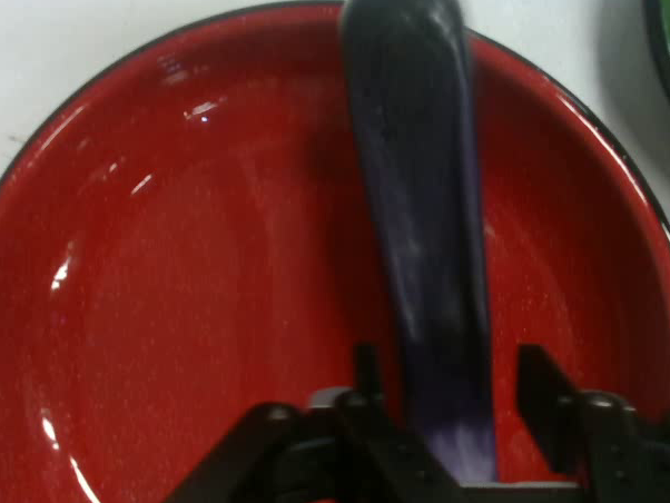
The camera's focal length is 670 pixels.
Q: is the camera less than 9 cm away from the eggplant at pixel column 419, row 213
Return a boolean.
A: false
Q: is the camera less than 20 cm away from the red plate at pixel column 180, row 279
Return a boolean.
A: false
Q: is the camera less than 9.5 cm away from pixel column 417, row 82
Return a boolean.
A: false
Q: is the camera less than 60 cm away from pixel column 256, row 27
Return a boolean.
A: true
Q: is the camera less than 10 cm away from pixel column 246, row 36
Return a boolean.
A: false
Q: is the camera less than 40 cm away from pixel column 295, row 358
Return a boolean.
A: true
